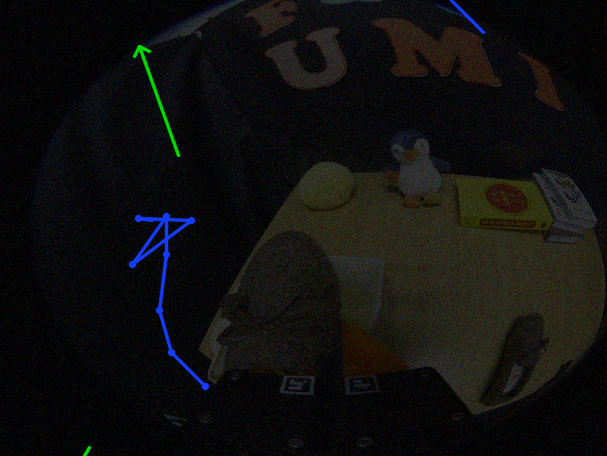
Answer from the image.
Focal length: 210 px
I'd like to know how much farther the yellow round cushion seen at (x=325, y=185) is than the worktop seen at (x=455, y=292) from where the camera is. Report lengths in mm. Roughly 243 millimetres farther from the camera.
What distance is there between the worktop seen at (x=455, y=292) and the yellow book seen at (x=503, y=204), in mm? About 281 millimetres.
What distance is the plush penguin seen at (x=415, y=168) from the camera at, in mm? The plush penguin seen at (x=415, y=168) sits about 443 millimetres away.
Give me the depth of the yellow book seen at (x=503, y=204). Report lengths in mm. It's roughly 317 millimetres from the lens.
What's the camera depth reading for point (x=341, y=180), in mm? It's roughly 539 millimetres from the lens.
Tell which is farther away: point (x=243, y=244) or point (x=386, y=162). Looks like point (x=243, y=244).
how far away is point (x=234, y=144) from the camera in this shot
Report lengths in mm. Around 811 millimetres.
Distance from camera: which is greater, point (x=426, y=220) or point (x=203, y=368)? Point (x=203, y=368), it's more distant.
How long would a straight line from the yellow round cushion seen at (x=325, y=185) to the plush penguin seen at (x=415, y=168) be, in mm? That's roughly 240 millimetres.
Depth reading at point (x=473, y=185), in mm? 406 millimetres, roughly.
